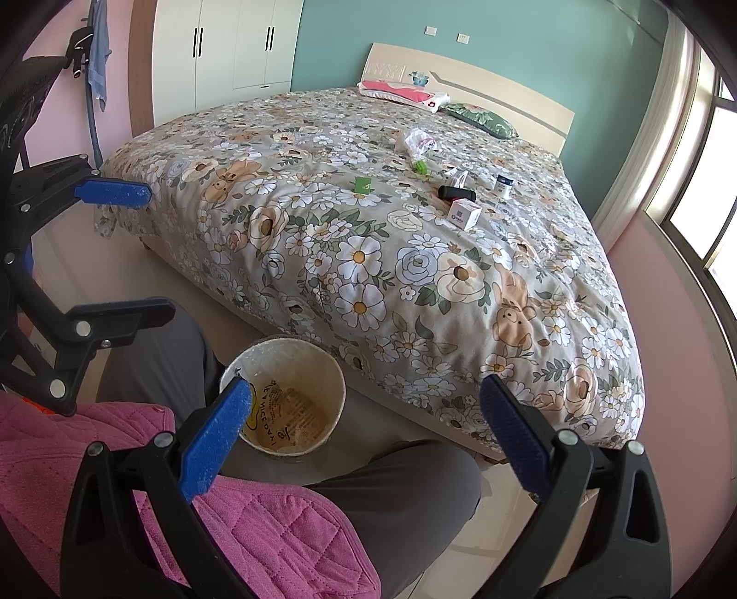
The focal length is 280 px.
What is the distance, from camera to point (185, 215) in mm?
512

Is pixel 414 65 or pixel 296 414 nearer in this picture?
pixel 296 414

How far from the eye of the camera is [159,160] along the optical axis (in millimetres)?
536

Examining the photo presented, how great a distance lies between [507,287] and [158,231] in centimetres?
88.4

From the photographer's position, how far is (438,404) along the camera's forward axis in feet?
1.658

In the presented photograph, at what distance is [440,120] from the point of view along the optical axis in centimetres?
149.5

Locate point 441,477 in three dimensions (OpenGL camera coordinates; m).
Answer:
(0.096, -0.218, -0.294)

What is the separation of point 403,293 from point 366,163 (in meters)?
0.433

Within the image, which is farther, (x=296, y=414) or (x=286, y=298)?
(x=296, y=414)

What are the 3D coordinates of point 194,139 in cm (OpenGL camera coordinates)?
(-55.0, 52.2, -67.6)

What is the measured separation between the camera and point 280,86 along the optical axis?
2219 mm

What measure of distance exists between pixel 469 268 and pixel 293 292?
298mm

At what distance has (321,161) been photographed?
2.129 ft

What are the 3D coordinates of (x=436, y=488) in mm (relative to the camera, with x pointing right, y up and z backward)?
(86, -224, -280)

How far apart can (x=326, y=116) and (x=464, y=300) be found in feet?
3.563

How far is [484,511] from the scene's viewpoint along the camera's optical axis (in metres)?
0.626

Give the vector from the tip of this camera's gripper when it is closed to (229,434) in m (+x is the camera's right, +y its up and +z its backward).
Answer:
(-0.052, -0.013, 0.041)

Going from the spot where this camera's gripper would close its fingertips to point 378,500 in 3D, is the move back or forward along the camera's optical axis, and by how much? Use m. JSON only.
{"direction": "forward", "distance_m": 0.133}

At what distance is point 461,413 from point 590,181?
7.750 feet

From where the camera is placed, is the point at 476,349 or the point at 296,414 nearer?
the point at 476,349

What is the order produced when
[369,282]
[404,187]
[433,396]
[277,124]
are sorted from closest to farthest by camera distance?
[369,282] → [433,396] → [404,187] → [277,124]

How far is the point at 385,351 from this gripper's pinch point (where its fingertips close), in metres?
0.334

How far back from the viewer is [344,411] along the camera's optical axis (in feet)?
2.584

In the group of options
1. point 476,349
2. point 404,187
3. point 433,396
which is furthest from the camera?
point 404,187

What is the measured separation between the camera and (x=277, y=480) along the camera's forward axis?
624 mm

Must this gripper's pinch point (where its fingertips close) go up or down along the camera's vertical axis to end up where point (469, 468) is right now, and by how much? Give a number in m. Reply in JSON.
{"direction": "down", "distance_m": 0.188}

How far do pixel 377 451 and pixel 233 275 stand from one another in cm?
59.8
